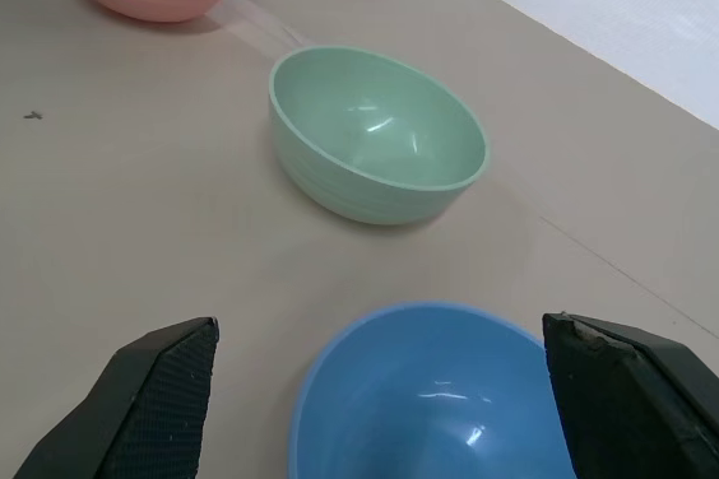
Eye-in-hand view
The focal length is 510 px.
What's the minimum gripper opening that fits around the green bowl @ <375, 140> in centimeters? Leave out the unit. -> 11.6
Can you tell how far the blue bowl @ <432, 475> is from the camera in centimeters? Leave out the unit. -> 20.0
